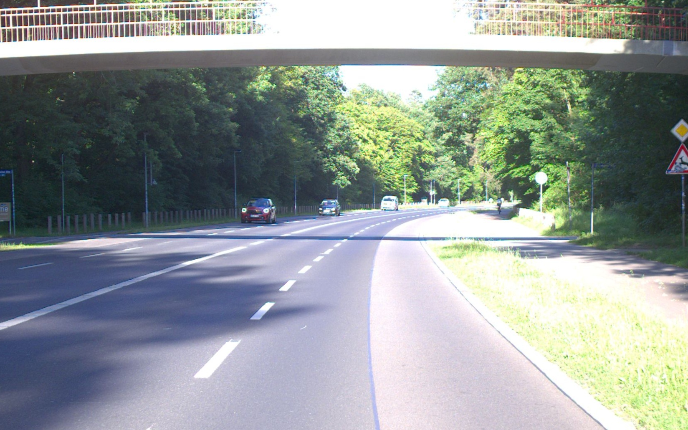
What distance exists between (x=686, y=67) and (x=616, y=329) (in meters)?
26.0

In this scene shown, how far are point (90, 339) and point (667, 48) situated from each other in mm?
26694

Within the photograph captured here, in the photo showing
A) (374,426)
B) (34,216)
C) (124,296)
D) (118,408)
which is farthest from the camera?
(34,216)

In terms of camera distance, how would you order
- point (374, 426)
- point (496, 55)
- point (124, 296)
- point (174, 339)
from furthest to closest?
point (496, 55)
point (124, 296)
point (174, 339)
point (374, 426)

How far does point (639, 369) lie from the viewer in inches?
495

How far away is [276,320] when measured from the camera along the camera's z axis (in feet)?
59.6

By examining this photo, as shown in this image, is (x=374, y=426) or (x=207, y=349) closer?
(x=374, y=426)

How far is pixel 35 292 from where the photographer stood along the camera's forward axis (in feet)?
74.3

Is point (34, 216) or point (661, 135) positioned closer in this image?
point (661, 135)

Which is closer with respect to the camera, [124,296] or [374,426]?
[374,426]

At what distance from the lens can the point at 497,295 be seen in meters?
22.9

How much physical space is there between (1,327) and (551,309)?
7273mm

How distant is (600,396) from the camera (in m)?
11.5

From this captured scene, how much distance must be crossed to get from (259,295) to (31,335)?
6955 mm

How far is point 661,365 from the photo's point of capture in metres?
12.5

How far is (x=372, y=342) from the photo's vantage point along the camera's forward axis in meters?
15.5

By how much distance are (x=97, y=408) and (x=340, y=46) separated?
28.8 metres

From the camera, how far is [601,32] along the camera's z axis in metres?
45.1

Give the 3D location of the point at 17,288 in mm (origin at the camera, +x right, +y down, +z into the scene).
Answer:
(-5365, 1194, 23522)

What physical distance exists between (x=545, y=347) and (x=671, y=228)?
3368cm

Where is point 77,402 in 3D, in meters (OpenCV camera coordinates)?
(-2.01, 1.40, 10.79)

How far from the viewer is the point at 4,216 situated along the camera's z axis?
61.7 meters

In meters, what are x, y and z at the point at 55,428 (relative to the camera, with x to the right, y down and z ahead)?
(-1.93, 1.41, 9.56)
